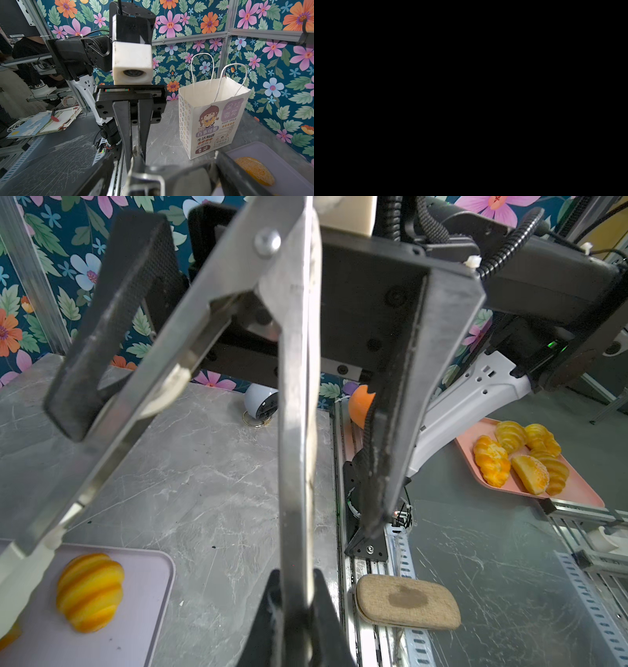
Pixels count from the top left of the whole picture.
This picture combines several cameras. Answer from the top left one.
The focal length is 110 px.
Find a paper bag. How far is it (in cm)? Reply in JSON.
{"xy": [212, 118], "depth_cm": 37.0}
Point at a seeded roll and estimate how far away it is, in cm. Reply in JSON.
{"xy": [254, 171], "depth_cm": 36.5}
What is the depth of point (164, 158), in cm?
47.4
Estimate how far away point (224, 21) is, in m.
0.693
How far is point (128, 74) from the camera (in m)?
0.095
